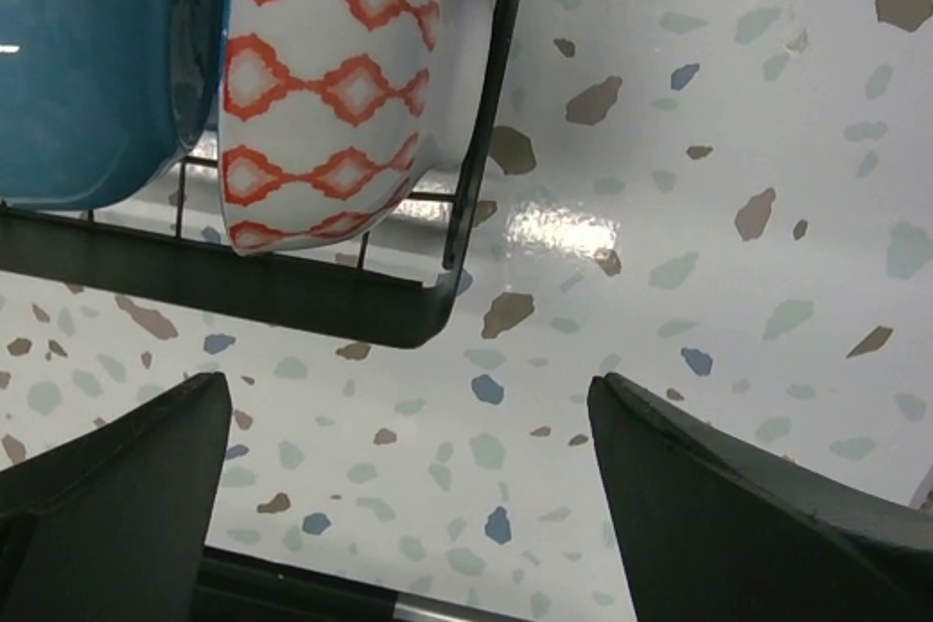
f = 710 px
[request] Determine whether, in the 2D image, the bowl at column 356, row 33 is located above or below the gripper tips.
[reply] above
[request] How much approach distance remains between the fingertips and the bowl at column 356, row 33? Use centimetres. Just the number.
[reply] 5.7
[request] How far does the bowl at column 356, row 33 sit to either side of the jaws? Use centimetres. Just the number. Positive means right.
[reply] -1.1
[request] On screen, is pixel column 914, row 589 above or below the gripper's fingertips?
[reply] below
